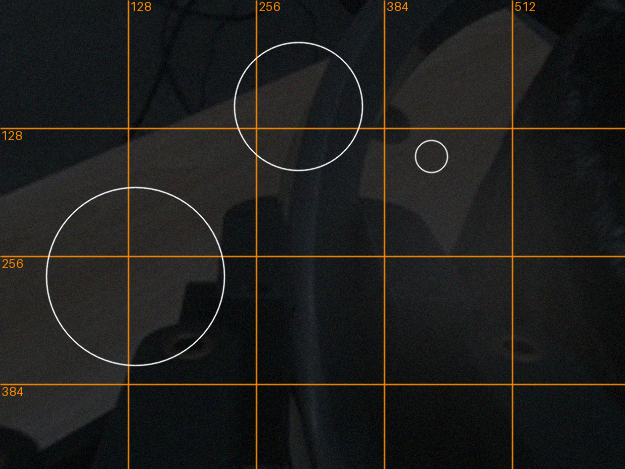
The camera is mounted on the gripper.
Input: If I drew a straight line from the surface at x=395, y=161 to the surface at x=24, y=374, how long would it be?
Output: 33.5 centimeters
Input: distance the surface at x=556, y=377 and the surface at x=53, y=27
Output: 153.9 centimeters
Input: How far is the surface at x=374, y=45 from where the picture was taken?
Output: 12.5 centimeters
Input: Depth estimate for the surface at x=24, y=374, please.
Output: 36.8 centimeters
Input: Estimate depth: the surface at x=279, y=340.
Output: 8.2 centimeters
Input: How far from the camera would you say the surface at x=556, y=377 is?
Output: 7.0 centimeters
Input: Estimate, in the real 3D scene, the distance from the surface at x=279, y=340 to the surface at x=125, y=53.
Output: 145.3 centimeters
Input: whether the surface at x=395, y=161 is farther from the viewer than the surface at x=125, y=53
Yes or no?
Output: no
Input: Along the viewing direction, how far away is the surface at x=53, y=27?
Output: 139.9 centimeters
